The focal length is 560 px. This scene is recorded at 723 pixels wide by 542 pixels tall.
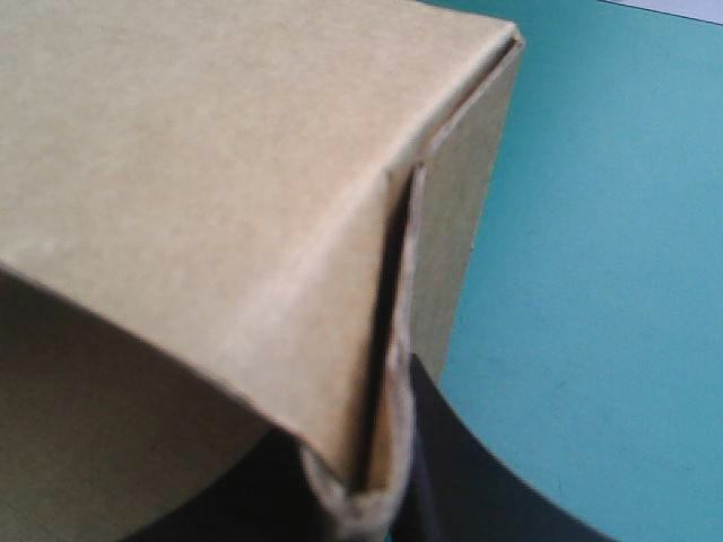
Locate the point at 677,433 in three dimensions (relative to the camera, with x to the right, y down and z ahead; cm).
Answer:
(13.2, 7.8, 23.4)

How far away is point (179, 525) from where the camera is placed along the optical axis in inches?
2.39

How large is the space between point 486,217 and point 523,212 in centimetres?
2.1

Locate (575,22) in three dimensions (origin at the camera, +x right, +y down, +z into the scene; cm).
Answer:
(15.7, -16.2, 41.0)

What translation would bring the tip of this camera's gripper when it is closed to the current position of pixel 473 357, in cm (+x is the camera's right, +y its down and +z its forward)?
(5.2, 2.1, 14.1)

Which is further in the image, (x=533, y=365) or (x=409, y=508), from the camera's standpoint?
(x=533, y=365)

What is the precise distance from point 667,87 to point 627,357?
7.71 inches

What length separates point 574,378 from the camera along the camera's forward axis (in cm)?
25.3

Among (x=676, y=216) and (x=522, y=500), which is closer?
(x=522, y=500)

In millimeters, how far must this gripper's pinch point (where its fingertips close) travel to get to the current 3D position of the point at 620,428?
165

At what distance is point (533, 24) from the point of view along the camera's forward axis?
1.357 ft

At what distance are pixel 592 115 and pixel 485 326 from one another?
0.547ft

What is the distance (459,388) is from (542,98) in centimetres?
20.8

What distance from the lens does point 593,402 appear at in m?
0.246

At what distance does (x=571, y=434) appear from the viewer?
23.9 centimetres

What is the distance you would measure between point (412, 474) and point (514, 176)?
0.276 metres

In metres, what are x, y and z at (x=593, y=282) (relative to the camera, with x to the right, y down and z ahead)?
(0.117, 0.019, 0.281)

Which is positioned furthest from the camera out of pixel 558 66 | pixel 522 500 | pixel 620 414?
pixel 558 66

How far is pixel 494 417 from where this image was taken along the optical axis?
0.246 meters

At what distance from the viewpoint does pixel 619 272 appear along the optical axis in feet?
0.926

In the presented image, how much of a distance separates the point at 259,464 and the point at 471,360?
199 mm

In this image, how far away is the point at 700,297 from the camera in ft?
0.884

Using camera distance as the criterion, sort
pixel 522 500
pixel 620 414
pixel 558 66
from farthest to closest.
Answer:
pixel 558 66, pixel 620 414, pixel 522 500

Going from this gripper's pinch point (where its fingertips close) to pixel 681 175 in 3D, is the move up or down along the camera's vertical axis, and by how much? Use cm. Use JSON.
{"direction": "up", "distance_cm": 7.1}

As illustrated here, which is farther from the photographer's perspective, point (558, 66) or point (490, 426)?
point (558, 66)

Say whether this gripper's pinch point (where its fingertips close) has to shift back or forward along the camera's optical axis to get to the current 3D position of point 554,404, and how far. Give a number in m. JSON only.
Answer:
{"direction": "forward", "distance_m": 0.124}

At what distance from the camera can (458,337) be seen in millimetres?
270
